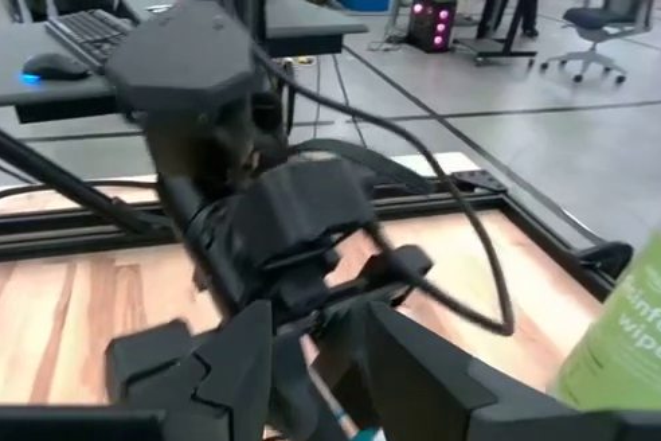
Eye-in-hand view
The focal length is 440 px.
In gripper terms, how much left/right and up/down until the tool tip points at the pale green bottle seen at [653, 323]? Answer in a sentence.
Go 24 cm right and 9 cm down.
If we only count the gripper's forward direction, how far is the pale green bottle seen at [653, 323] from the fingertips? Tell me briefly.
Close to 15 cm.
